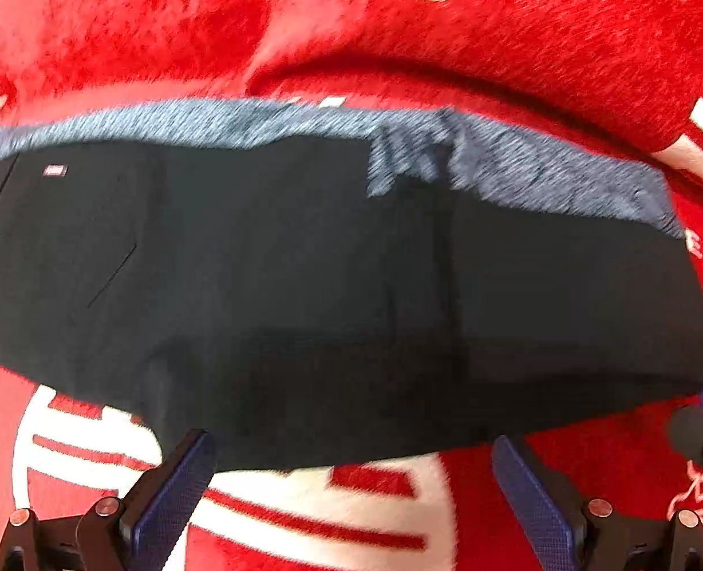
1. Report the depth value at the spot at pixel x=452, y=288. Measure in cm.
17.0cm.
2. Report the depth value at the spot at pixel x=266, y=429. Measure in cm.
14.9cm.
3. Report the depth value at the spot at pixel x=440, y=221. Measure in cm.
17.8cm.
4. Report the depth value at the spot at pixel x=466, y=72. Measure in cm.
22.0cm.
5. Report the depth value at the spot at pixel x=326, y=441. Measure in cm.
15.0cm.
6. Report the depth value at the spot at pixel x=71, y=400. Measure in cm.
15.0cm.
